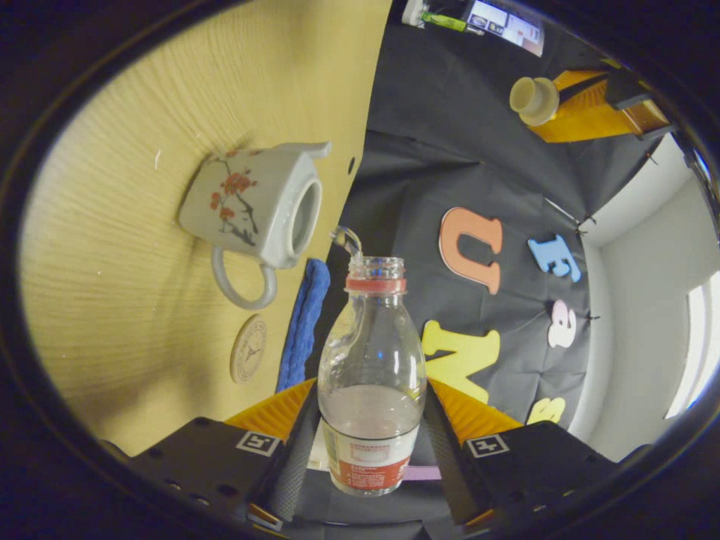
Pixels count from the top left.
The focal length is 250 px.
Question: From the camera's point of view, is the spot at pixel (494, 210) more than 200 cm away? True or false?
Answer: false

Question: Report the depth value at the open teapot at (254, 206). I need it in centimetres.
Answer: I'd say 9.9 cm.

Question: Depth reading at the spot at pixel (383, 101)? I need it in centimetres.
Answer: Depth: 86.4 cm.

Question: What distance separates the spot at pixel (560, 280) from the camera? I need it in centimetres.
Answer: Approximately 98.2 cm.

Question: ok so the spot at pixel (264, 181) and the spot at pixel (206, 304), which one is further away from the camera in this shot
Answer: Farther: the spot at pixel (206, 304)

Question: From where this photo was taken, how far away is the spot at pixel (489, 241)? I need it in centimetres.
Answer: It's 96.2 cm away.

Question: Is the spot at pixel (513, 270) at less than 200 cm from the camera? True or false?
Answer: true

